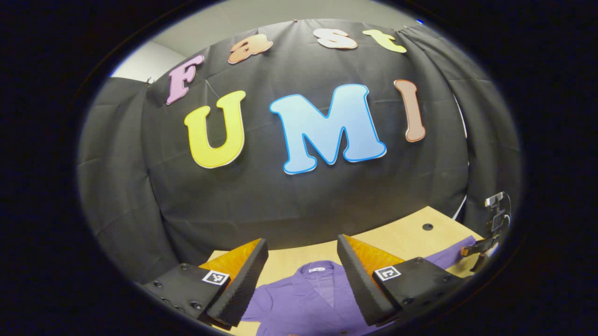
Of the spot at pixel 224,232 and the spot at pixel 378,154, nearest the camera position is the spot at pixel 378,154.
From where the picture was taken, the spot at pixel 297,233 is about 24.6 inches away.
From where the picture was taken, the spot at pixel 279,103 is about 21.7 inches away.
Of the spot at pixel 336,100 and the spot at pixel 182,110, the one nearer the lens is the spot at pixel 336,100.
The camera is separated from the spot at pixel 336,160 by 21.9 inches.
